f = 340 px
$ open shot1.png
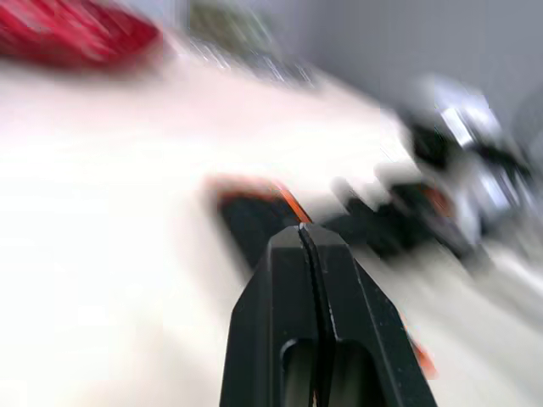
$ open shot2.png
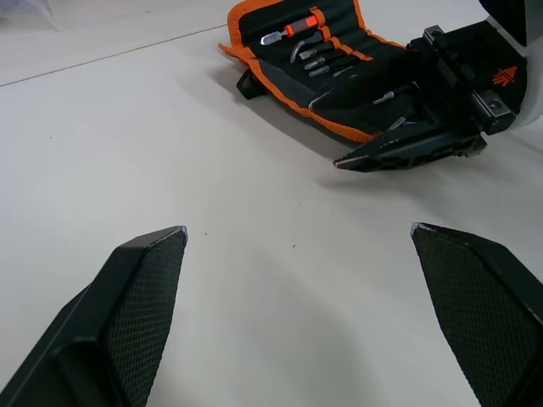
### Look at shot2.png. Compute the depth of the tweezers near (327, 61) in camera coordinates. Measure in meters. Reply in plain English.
Maybe 0.268 m.

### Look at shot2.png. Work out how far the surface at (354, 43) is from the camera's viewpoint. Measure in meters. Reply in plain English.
It's roughly 0.287 m from the lens.

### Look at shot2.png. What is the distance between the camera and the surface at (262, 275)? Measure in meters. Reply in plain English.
The camera is 0.156 m from the surface at (262, 275).

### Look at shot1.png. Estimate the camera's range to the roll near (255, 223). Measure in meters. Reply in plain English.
Estimated at 0.211 m.

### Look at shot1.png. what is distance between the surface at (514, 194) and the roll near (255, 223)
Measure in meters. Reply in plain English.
The distance is about 0.153 m.

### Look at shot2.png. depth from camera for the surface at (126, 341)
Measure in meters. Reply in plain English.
About 0.062 m.

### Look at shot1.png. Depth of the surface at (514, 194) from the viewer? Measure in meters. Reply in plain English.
It's about 0.190 m away.

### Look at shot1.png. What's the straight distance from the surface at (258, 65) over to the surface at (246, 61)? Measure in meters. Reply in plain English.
Looks like 0.021 m.

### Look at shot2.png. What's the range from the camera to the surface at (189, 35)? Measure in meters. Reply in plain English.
0.309 m.

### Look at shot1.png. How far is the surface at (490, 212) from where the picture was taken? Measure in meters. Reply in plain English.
The surface at (490, 212) sits about 0.189 m away.

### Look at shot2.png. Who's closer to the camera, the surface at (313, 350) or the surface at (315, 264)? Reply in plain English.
The nearer one is the surface at (313, 350).

